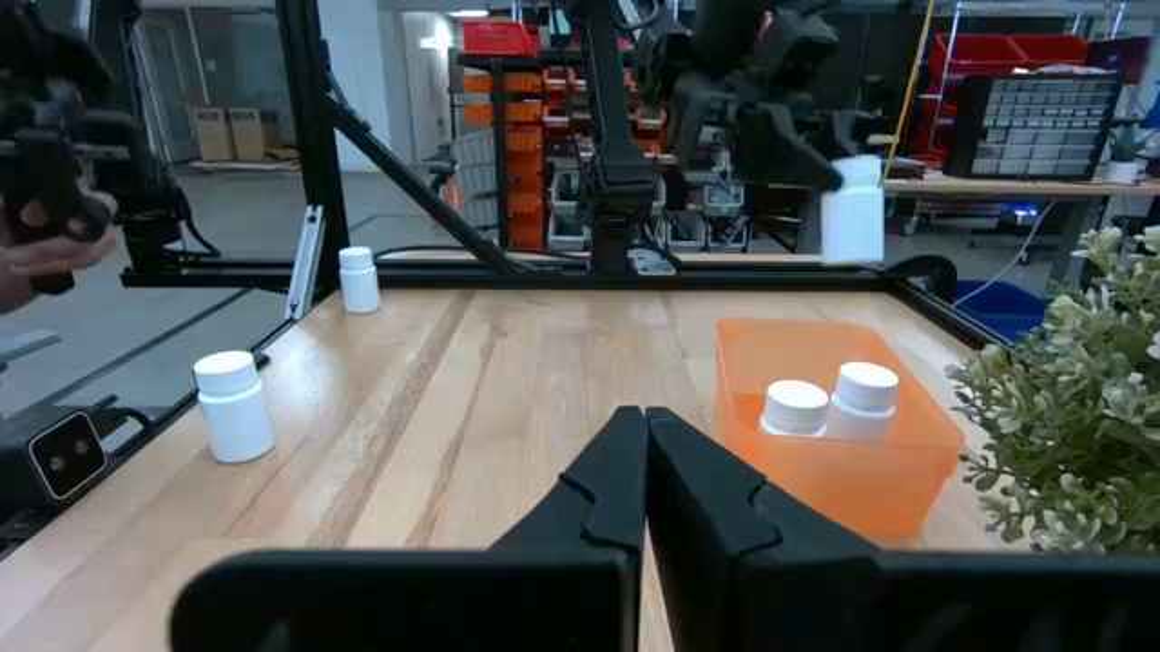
How long do you think the bottle @ (231, 399) is, in millimeters? Just the number. 72
